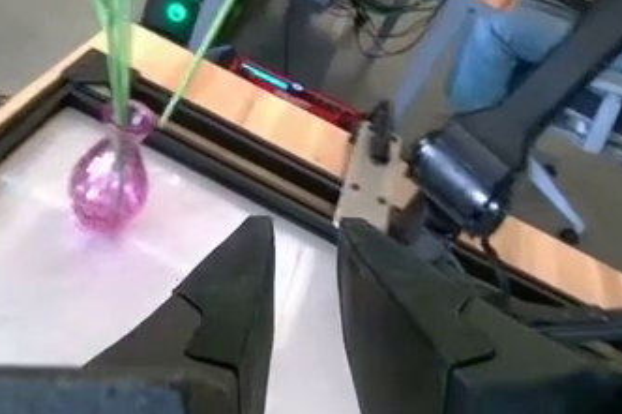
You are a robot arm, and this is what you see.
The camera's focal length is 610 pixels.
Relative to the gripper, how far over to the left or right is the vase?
Left 4.8 inches.
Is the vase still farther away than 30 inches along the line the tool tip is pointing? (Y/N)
N.
